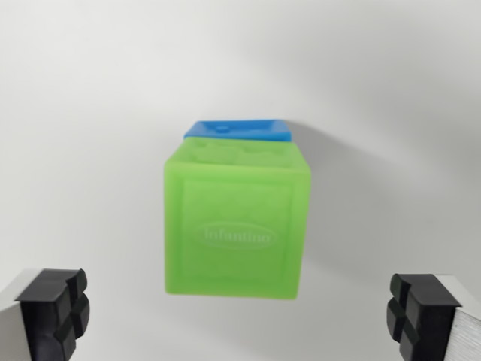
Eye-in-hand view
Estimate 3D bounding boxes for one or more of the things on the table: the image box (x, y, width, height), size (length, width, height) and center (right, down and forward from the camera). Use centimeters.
- green toy block: [165, 137, 145, 162], [5.4, 5.1, 10.7], [-0.1, 0.4, 19.3] cm

